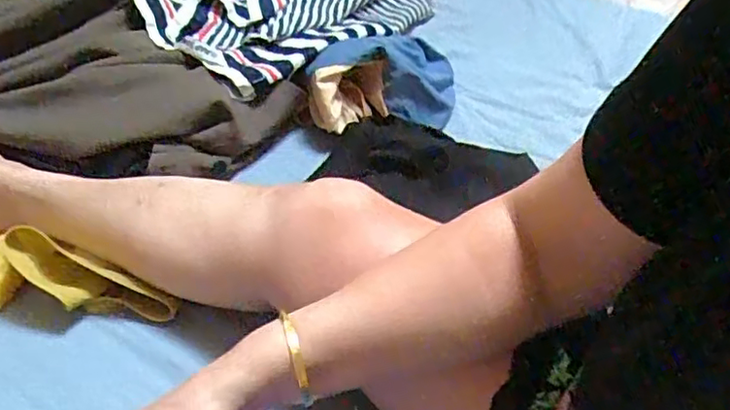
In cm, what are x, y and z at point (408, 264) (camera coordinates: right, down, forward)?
(2.9, 4.0, 41.7)

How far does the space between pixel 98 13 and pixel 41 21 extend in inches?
2.69

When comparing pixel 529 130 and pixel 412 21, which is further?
pixel 412 21

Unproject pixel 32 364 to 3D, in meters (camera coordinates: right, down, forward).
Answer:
(-0.307, 0.147, 0.545)

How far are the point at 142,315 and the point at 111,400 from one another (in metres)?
0.082

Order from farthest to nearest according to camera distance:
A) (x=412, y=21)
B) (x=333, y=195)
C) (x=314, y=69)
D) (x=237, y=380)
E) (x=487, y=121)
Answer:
(x=412, y=21)
(x=487, y=121)
(x=314, y=69)
(x=333, y=195)
(x=237, y=380)

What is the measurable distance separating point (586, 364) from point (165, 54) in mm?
548

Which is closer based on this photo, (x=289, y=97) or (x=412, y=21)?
(x=289, y=97)

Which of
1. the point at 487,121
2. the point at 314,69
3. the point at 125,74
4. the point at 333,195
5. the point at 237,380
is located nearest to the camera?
the point at 237,380

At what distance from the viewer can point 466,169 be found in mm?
777

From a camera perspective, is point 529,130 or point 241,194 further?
point 529,130

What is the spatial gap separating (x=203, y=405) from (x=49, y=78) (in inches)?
18.62

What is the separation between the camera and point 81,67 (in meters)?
0.651

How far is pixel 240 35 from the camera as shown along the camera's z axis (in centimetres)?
78.9

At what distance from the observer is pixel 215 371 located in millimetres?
401

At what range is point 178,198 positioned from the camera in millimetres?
564

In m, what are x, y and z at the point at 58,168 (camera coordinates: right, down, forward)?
(-0.327, -0.039, 0.632)

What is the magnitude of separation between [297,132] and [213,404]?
40.3 centimetres

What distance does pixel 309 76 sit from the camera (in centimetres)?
73.0

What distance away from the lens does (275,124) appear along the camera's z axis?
715 millimetres

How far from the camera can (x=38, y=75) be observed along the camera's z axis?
2.189ft

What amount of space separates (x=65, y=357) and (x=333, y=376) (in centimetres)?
29.6

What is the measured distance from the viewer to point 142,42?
69.7 centimetres
